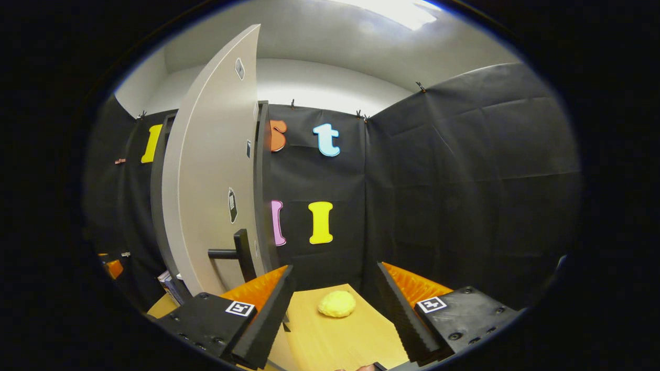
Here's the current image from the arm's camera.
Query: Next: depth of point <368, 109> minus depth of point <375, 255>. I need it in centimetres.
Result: 27.8 cm
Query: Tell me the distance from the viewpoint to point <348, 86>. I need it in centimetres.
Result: 121.9 cm
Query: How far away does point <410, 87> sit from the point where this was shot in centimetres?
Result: 151.9 cm
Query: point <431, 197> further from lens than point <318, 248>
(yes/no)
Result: no
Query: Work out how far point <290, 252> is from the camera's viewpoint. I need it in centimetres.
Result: 88.4 cm
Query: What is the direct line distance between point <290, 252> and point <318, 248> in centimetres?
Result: 16.9 cm
